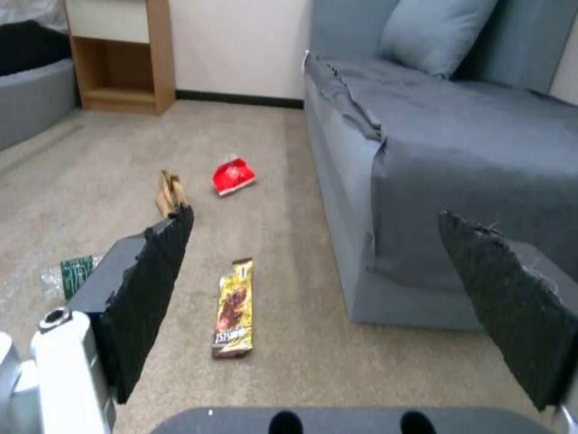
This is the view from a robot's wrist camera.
**Which object, the surface at (486, 84) or the surface at (59, 196), has more distance to the camera? Return JSON.**
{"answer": "surface at (486, 84)"}

**How far is the surface at (346, 276) from me, looking through this camera (m)? Return JSON.**
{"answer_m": 0.664}

**How far does the camera sit from the surface at (366, 201) (m)? Return JSON.**
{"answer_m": 0.489}

**I want to know how far the surface at (445, 161) is from the camera. [m] Return JSON.**
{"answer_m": 0.459}

